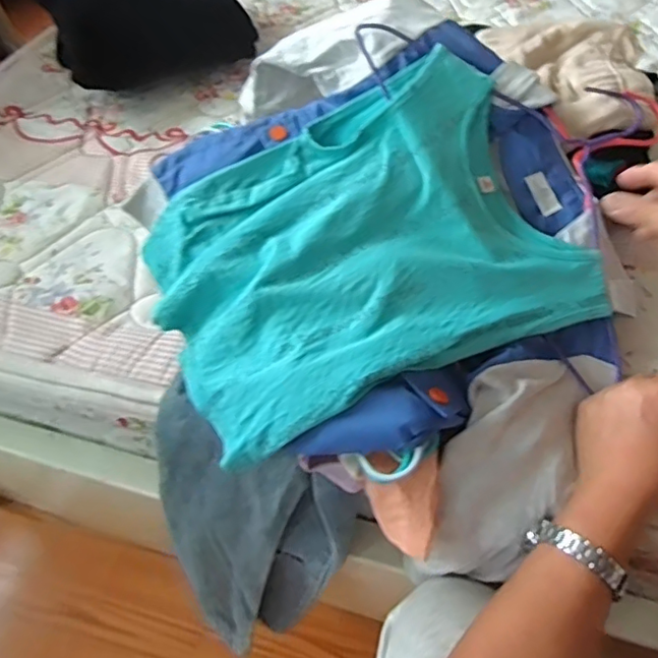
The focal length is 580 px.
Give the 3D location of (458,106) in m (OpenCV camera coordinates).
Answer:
(0.117, -0.201, 0.493)

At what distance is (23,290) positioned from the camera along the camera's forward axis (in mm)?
617

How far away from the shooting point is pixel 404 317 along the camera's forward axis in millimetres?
438

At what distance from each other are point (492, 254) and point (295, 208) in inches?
6.72

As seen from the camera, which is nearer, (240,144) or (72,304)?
(240,144)

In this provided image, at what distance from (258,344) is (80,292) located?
256 millimetres

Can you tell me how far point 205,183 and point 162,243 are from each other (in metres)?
0.07

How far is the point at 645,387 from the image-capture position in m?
0.42

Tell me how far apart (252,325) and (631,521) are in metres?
0.30

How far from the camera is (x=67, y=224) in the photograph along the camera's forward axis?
0.68 metres

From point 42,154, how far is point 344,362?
0.57 meters

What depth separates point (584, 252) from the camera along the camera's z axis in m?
0.48

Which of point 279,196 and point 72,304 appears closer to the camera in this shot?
point 279,196

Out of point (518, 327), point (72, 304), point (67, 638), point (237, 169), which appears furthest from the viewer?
point (67, 638)

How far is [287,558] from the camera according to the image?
56.4 centimetres

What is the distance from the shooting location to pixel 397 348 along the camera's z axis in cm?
41.6

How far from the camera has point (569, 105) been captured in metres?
0.52

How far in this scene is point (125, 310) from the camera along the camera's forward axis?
59.2cm

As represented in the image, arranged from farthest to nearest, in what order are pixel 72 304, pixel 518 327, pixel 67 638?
pixel 67 638, pixel 72 304, pixel 518 327

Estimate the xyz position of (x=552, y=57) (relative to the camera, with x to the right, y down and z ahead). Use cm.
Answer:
(24.9, -30.1, 59.4)

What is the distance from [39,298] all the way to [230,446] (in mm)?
304

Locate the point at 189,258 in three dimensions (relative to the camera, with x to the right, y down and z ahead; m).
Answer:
(-0.118, -0.062, 0.498)
